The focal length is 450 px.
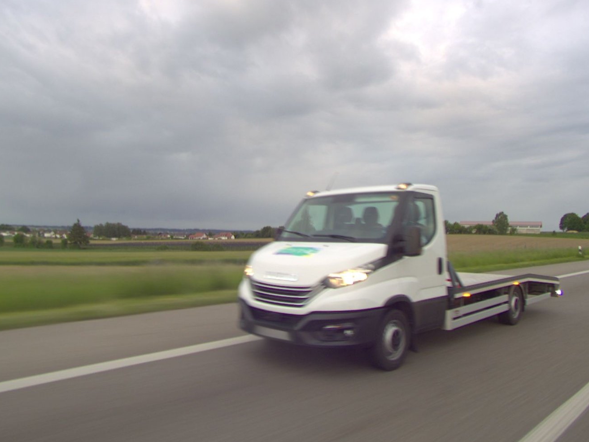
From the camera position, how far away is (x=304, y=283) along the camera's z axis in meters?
5.56

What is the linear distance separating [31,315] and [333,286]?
5735 mm

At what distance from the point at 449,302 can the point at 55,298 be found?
26.5 ft

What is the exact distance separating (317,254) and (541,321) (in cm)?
514

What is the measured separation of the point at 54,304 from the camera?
924 cm

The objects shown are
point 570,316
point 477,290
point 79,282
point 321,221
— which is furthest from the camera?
point 79,282

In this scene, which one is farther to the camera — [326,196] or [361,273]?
[326,196]

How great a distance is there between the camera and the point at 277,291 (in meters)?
5.81

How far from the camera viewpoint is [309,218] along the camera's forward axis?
6.81 m

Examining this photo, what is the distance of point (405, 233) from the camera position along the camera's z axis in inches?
217

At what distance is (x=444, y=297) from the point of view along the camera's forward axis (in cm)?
600

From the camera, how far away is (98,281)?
1089cm

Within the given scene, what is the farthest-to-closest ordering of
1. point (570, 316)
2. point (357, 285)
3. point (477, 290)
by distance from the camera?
point (570, 316) → point (477, 290) → point (357, 285)

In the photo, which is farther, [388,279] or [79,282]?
[79,282]

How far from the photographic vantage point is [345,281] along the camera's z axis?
5.14 m

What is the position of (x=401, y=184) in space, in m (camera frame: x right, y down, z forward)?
(1.47, -0.49, 6.44)

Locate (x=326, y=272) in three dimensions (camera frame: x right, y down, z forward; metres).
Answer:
(0.37, 0.58, 5.31)

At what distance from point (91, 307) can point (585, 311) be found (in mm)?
9873

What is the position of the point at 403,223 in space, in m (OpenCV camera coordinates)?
(1.32, 0.04, 5.67)

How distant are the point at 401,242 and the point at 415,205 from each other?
642mm

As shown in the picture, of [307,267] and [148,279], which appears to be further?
[148,279]

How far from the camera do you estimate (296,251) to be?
5.92 m

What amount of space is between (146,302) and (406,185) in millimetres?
6094
